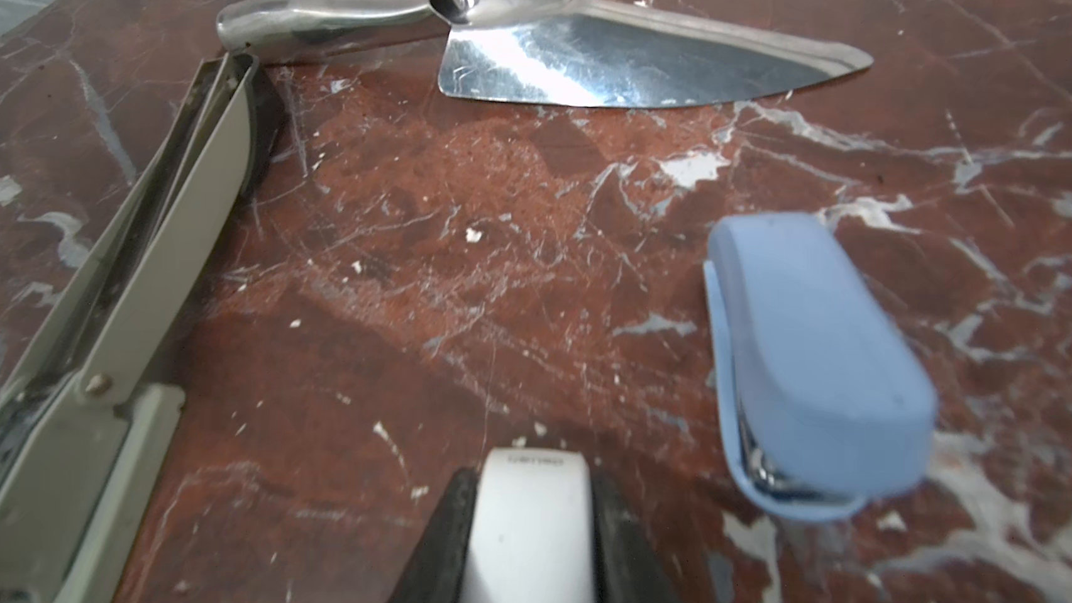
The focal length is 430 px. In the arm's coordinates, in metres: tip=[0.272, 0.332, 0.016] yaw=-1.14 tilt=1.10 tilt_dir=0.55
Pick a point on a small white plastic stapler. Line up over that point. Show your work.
Small white plastic stapler: at (531, 547)
Spot straight below the gripper: (522, 490)
Error right in the image ≈ 0.006 m
Error up in the image ≈ -0.011 m
Image right, in the arm's axes = (cos(yaw), sin(yaw)) = (cos(-1.14), sin(-1.14)) = (0.418, -0.909)
Image up, in the arm's axes = (-sin(yaw), cos(yaw)) = (0.909, 0.418)
Move = error right × image right + error up × image up = 0.006 × (0.418, -0.909) + (-0.011) × (0.909, 0.418) = (-0.007, -0.010) m
Goal = tip + move = (0.272, 0.332) + (-0.007, -0.010) = (0.265, 0.322) m
Distance to move = √((-0.007)² + (-0.010)²) = 0.012 m
Lined up before moving (within 0.02 m)? 0.012 < 0.02, so yes
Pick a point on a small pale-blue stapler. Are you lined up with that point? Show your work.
Small pale-blue stapler: at (820, 349)
Spot straight below the gripper: (522, 490)
Error right in the image ≈ 0.059 m
Error up in the image ≈ 0.016 m
Image right, in the arm's axes = (cos(yaw), sin(yaw)) = (cos(-1.14), sin(-1.14)) = (0.418, -0.909)
Image up, in the arm's axes = (-sin(yaw), cos(yaw)) = (0.909, 0.418)
Move = error right × image right + error up × image up = 0.059 × (0.418, -0.909) + 0.016 × (0.909, 0.418) = (0.039, -0.047) m
Goal = tip + move = (0.272, 0.332) + (0.039, -0.047) = (0.311, 0.285) m
Distance to move = √(0.039² + (-0.047)²) = 0.061 m
Lined up (within 0.02 m)? 0.061 ≥ 0.02, so no
